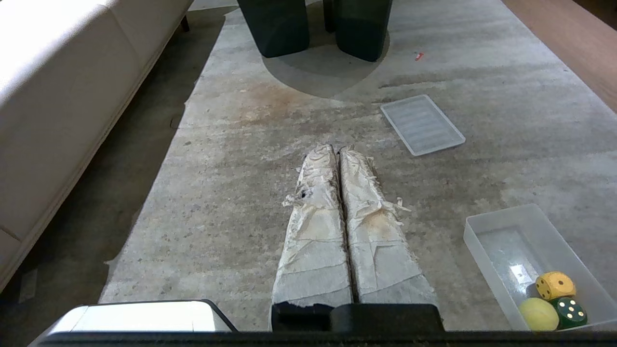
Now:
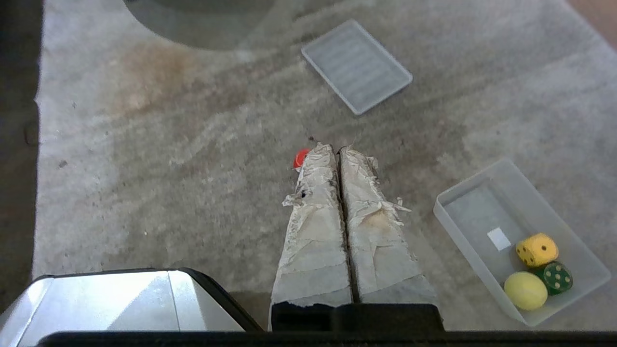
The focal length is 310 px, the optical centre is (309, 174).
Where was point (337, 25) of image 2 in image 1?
[412, 97]
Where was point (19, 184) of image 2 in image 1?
[156, 149]
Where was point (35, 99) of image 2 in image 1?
[185, 103]
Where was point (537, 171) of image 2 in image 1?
[568, 230]
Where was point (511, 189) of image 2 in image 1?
[538, 235]
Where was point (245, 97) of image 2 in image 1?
[329, 128]
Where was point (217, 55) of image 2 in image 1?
[316, 99]
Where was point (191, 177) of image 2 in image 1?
[274, 170]
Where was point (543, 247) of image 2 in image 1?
[560, 282]
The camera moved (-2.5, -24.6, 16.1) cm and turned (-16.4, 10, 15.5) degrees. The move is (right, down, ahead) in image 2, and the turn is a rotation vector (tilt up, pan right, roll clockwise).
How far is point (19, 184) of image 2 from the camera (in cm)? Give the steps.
Match in image 1: (156, 149)
Lens distortion: small
With the camera's turn undone = (156, 149) rotated by (16.4, -10, -15.5) degrees = (57, 106)
Shift in y = 106 - 184 = -78 px
Pixels from centre = 106 - 174 = -68 px
Depth = (focal length · move down - pixels from centre · move ahead) / shift = (310 · (-24.6) - (-68) · 16.1) / (-78) = (-7626 - (-1094.8)) / (-78) = -6531.2 / (-78) = 83.7 cm
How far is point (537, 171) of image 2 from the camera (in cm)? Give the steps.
Match in image 1: (568, 230)
Lens distortion: small
With the camera's turn undone = (568, 230) rotated by (16.4, -10, -15.5) degrees = (485, 83)
Shift in y = 83 - 171 = -88 px
Pixels from centre = 83 - 174 = -91 px
Depth = (focal length · move down - pixels from centre · move ahead) / shift = (310 · (-24.6) - (-91) · 16.1) / (-88) = (-7626 - (-1465.1)) / (-88) = -6160.9 / (-88) = 70.0 cm
